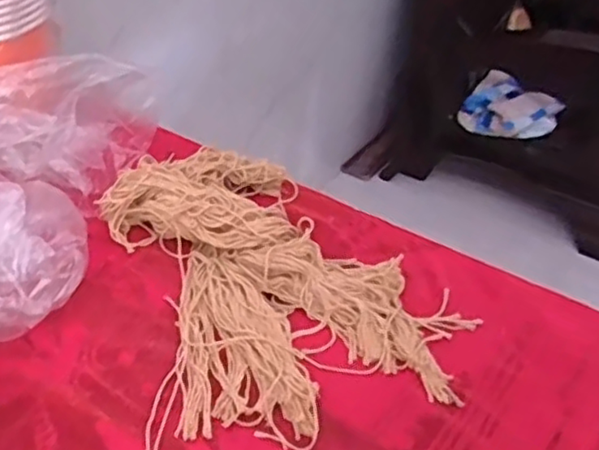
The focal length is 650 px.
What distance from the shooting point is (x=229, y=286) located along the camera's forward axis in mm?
509

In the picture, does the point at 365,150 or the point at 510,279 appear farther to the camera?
the point at 365,150

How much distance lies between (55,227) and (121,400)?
14.6 centimetres

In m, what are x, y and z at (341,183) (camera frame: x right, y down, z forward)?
(0.132, -0.133, 2.127)

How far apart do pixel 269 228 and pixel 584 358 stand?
0.834 feet

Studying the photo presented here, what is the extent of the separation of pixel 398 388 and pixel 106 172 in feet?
1.09

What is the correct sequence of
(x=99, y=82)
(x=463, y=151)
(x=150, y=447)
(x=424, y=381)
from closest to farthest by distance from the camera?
(x=150, y=447)
(x=424, y=381)
(x=99, y=82)
(x=463, y=151)

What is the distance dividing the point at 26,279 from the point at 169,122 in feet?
5.18

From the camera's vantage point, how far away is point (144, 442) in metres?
0.41

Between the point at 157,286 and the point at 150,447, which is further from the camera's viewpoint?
the point at 157,286

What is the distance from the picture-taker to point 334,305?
19.87 inches

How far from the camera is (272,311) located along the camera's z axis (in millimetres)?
500

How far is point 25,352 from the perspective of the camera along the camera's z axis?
456 mm

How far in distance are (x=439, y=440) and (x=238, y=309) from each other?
0.549 feet

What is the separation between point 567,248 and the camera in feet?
6.15

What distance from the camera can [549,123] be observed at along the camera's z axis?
1.76 metres

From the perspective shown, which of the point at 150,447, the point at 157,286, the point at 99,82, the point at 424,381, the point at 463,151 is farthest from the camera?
the point at 463,151

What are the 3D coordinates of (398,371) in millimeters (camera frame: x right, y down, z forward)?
(69, 105, 475)

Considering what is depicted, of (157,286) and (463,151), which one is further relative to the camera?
(463,151)

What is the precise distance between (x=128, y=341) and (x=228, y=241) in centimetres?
11.2

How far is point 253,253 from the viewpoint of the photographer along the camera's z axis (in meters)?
0.52

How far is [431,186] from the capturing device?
2062mm

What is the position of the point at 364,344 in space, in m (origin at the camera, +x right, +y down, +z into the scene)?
(0.047, 0.088, 0.487)
